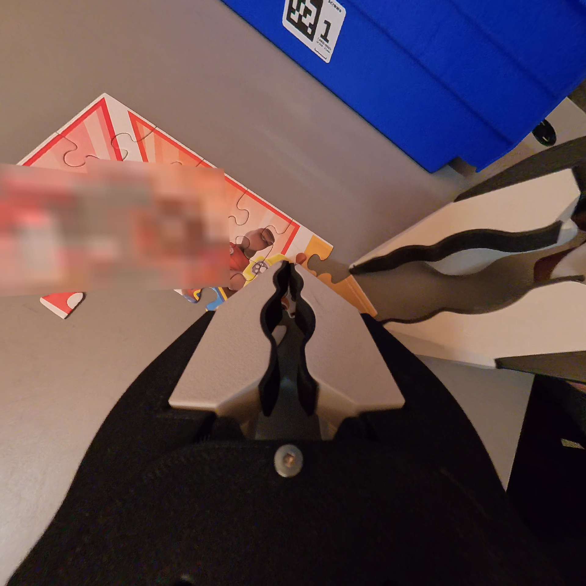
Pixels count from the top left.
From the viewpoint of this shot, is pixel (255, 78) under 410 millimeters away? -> yes
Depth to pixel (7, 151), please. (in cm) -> 12.8 centimeters
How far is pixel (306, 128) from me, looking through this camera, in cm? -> 17.8 centimeters
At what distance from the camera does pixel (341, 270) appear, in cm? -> 16.4 centimeters
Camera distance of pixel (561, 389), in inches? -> 10.4 inches
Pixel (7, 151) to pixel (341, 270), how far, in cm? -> 19.4 centimeters
